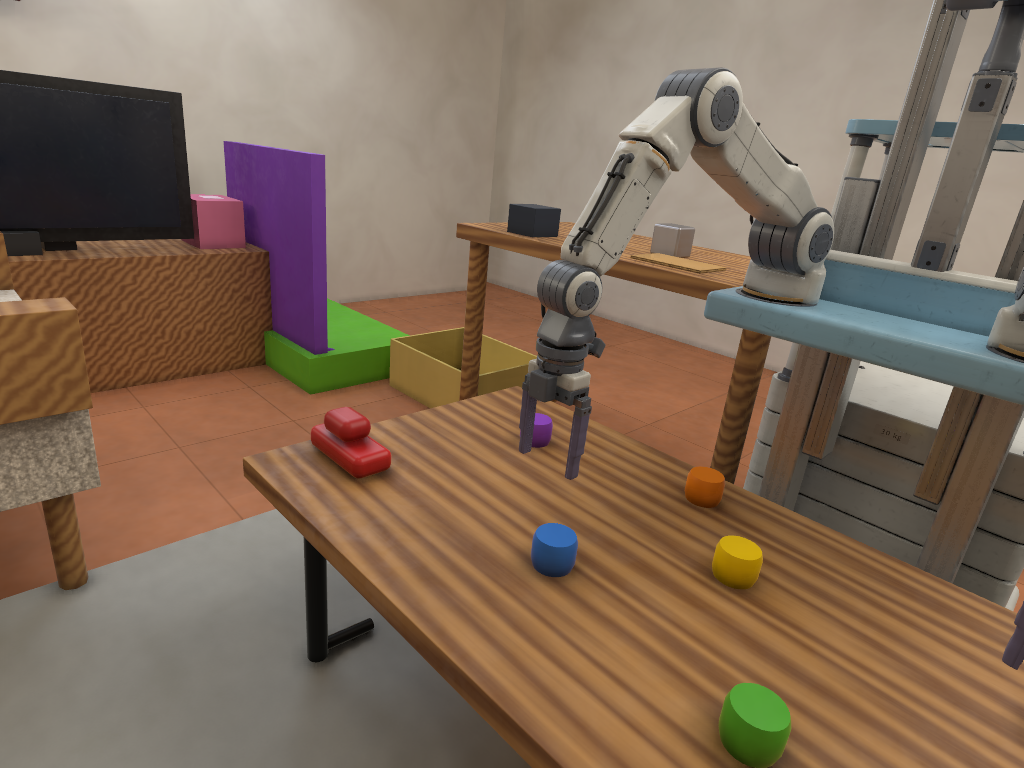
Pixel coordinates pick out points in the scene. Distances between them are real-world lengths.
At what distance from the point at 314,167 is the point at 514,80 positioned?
2708 mm

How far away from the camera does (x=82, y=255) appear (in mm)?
2263

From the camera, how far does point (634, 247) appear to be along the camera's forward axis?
193.9 centimetres

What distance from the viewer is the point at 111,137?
2.262 metres

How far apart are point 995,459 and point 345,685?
4.026 feet

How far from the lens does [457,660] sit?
734 millimetres

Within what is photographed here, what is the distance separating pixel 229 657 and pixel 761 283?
125.5 cm

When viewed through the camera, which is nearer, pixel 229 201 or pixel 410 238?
pixel 229 201

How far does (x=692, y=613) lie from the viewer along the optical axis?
85.1cm

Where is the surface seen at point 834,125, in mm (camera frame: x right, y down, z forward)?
(1609, -1289, 3047)

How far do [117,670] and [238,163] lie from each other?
88.22 inches

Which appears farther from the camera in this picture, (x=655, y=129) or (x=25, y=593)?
(x=25, y=593)

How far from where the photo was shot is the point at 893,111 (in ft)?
9.387

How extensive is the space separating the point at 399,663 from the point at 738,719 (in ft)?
2.685

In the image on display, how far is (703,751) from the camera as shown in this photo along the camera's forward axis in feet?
2.132

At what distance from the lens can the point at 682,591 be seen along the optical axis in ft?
2.930

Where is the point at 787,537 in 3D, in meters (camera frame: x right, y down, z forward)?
(0.476, 0.265, 1.054)

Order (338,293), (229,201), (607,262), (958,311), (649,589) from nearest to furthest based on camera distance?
1. (607,262)
2. (649,589)
3. (958,311)
4. (229,201)
5. (338,293)

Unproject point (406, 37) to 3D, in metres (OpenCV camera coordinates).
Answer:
(-0.644, -2.114, 3.727)

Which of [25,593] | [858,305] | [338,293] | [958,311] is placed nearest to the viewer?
[958,311]

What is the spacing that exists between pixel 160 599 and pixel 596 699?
111.6cm

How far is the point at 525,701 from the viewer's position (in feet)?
2.257

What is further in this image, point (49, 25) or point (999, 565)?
point (49, 25)
